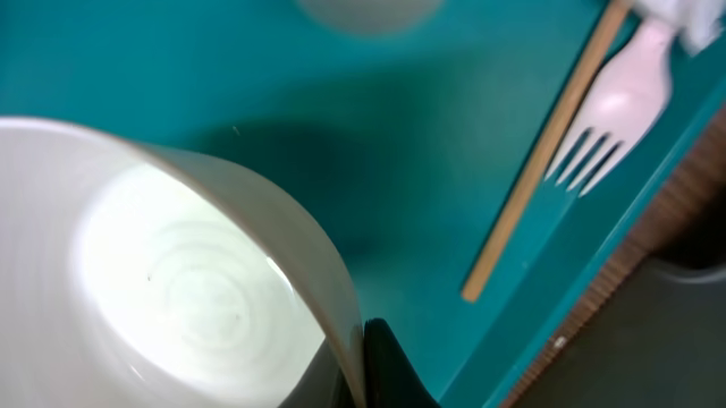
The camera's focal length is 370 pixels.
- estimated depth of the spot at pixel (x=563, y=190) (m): 0.148
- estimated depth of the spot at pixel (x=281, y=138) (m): 0.163
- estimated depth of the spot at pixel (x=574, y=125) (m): 0.136
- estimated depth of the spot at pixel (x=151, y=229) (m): 0.119
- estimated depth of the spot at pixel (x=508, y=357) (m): 0.155
